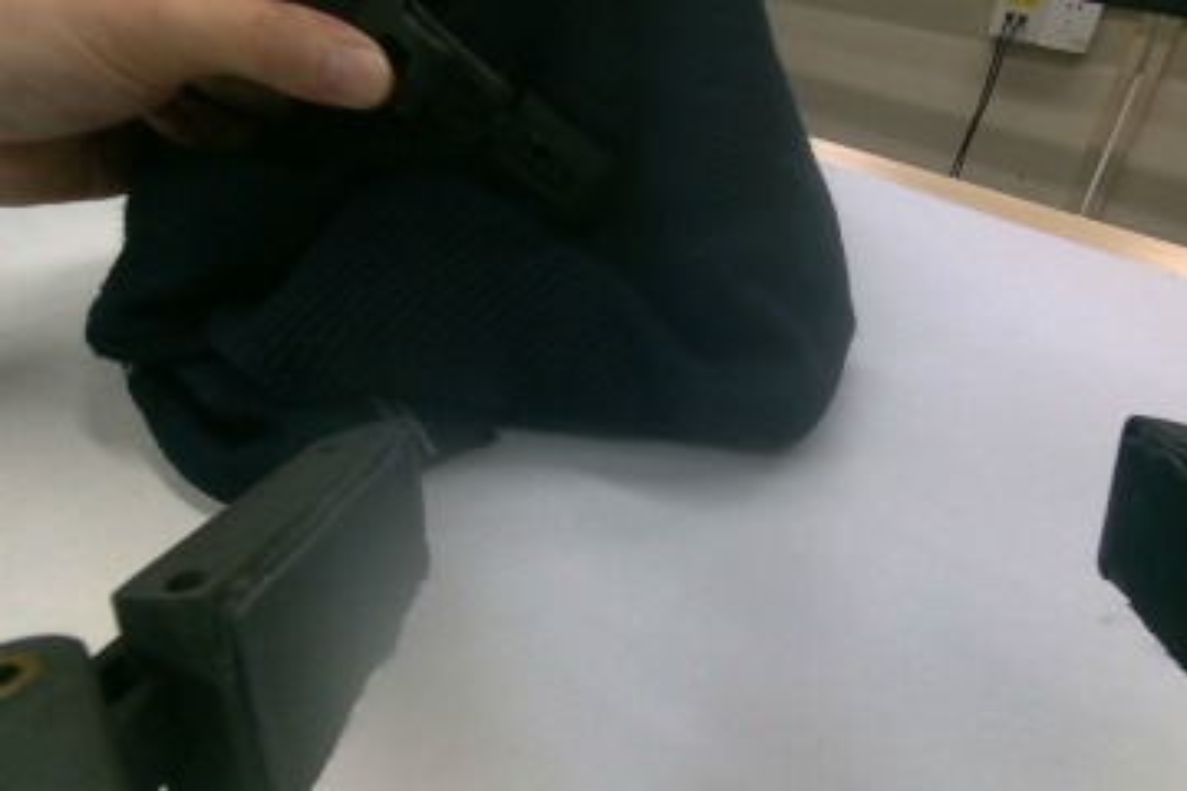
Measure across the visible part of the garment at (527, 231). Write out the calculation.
Actual span ≈ 20.2 cm
Endpoints: (113, 270), (829, 204)
Apparent span = sqrt((829 - 113)^2 + (270 - 204)^2) = 719 px
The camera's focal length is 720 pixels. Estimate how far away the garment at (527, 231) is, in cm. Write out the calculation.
Distance from the camera = focal length * actual span / apparent span = 720 * 20.2 / 719 = 20.2 cm
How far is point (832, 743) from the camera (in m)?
0.152
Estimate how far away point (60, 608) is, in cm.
16.2
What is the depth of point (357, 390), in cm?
19.3
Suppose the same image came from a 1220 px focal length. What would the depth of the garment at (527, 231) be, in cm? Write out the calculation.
Distance from the camera = focal length * actual span / apparent span = 1220 * 20.2 / 719 = 34.3 cm
